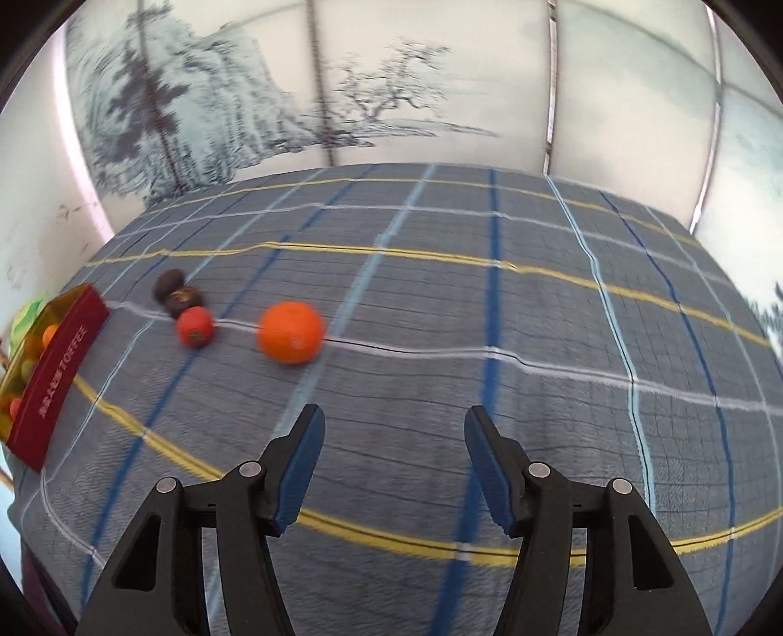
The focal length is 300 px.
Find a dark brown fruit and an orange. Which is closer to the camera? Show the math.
Dark brown fruit: at (170, 281), depth ~ 23.4 cm
Orange: at (292, 329), depth ~ 16.8 cm
Comparison: 16.8 < 23.4
Closer to the camera: orange
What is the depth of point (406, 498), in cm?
12.6
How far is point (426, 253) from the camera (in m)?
0.264
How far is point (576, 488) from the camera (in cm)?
6.6
